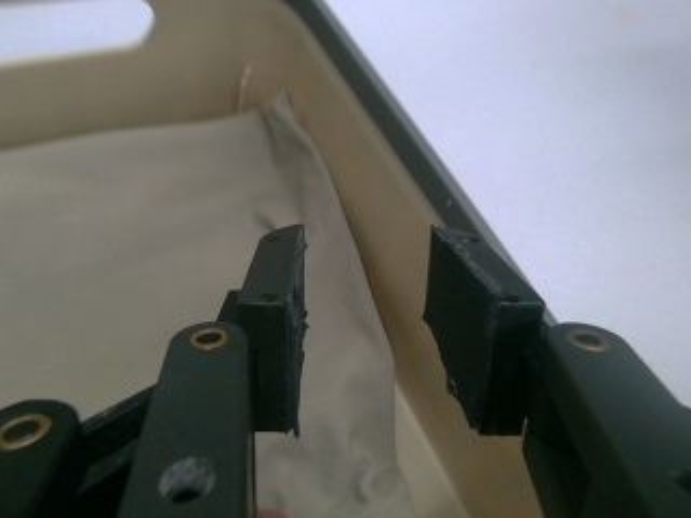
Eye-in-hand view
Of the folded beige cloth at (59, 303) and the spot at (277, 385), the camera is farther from the folded beige cloth at (59, 303).
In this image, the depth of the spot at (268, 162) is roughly 21.0 centimeters.
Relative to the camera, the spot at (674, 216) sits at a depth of 30.4 centimeters.
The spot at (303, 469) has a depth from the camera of 15.2 centimeters.
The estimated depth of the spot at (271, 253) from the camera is 9.3 centimeters.
